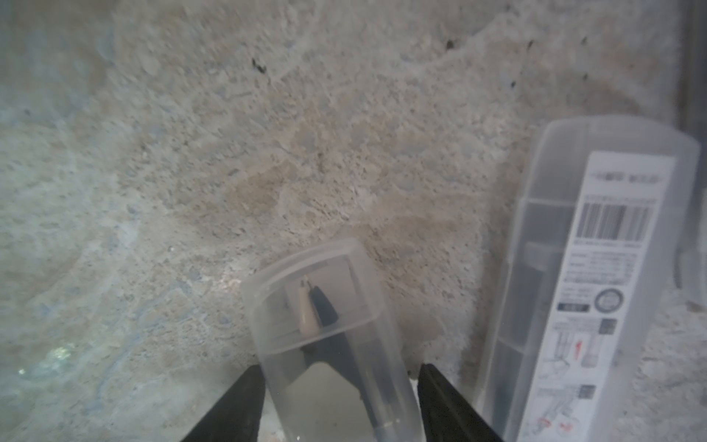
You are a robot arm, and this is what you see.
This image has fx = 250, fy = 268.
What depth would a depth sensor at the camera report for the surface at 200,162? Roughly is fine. 0.08 m
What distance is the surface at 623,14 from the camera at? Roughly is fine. 0.07 m
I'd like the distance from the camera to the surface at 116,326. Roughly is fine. 0.09 m
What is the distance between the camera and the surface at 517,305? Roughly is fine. 0.08 m
